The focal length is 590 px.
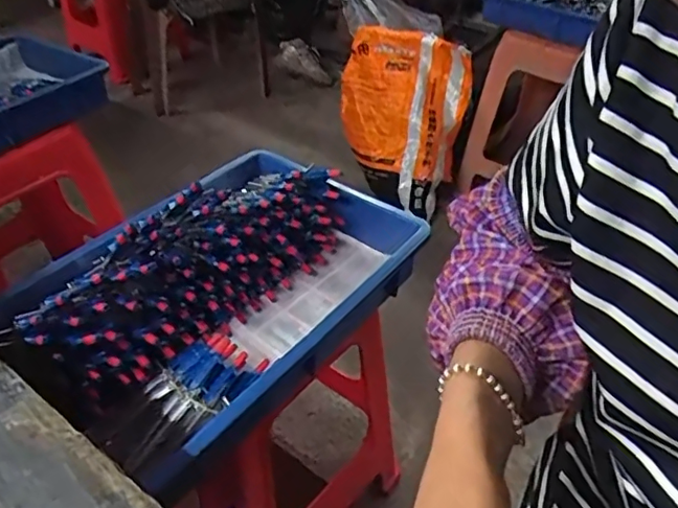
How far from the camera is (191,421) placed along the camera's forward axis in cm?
52.5

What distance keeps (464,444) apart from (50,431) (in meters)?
0.263

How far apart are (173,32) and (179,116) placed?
0.257 metres

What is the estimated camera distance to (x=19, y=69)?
3.432 ft

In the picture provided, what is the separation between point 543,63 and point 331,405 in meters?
0.888

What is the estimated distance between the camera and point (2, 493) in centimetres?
34.3

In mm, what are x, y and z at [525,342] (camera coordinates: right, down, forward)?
(115, 54, 361)

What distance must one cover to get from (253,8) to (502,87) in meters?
0.829

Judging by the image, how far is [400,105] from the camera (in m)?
1.433

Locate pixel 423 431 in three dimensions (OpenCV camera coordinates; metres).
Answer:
(0.161, 0.339, 1.122)

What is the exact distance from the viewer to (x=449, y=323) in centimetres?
38.5

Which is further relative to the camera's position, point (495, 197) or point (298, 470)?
point (298, 470)

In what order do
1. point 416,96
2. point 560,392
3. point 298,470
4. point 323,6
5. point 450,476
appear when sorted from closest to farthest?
point 450,476 → point 560,392 → point 298,470 → point 416,96 → point 323,6

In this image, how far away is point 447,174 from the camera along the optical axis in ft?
4.884

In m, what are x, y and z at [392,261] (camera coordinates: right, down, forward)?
(0.058, 0.008, 0.628)

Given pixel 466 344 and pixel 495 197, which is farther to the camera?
pixel 495 197

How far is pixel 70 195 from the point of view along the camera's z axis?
1063mm

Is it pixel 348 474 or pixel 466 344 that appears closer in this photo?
pixel 466 344

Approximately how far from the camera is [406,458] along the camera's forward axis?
1040mm

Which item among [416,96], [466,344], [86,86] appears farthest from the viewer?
[416,96]

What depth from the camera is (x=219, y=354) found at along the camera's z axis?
1.844 ft

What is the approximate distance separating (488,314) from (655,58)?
6.62 inches

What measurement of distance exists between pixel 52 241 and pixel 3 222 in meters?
0.218
